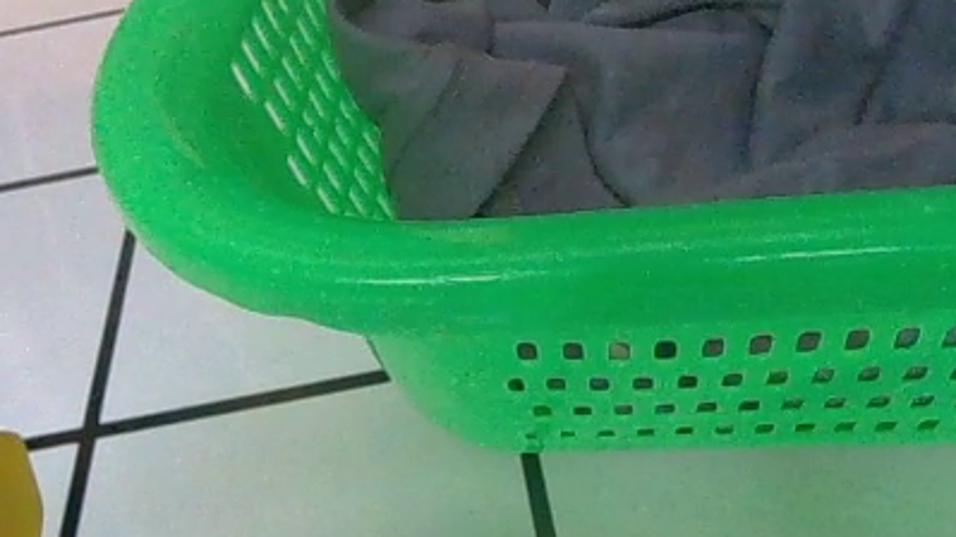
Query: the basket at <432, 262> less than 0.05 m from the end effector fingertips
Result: Yes.
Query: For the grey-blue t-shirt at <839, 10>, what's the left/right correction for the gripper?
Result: Right 8.2 cm.
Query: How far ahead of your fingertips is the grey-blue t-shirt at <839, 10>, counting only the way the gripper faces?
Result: Approximately 14.1 cm.
